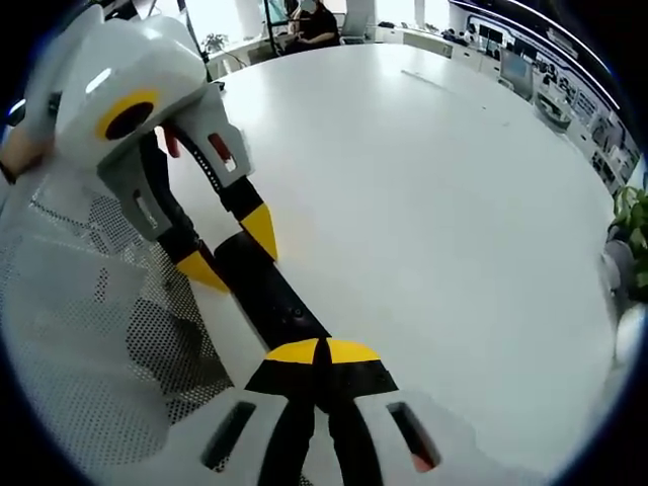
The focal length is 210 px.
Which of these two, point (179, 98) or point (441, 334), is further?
point (441, 334)

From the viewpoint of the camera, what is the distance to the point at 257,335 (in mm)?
138

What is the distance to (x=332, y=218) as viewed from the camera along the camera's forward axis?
18.0 cm

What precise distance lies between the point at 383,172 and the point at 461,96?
0.372m

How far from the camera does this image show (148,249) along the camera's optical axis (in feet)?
0.571

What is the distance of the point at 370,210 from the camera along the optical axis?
0.181m

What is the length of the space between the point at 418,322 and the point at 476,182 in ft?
0.567

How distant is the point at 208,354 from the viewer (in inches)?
5.46

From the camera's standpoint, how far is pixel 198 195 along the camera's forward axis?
0.213 m

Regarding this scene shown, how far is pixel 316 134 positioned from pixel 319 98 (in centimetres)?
12.2

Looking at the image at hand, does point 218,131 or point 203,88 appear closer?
point 203,88

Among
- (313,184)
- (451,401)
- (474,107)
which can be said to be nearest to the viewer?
(451,401)

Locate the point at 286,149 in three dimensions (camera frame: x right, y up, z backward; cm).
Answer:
(-4.2, 11.2, -23.5)

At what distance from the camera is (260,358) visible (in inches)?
5.11

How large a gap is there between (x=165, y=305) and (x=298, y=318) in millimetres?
131

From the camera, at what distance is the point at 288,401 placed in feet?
0.175

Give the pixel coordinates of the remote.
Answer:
[272,296]

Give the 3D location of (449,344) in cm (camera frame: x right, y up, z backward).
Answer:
(9.1, -7.3, -12.0)
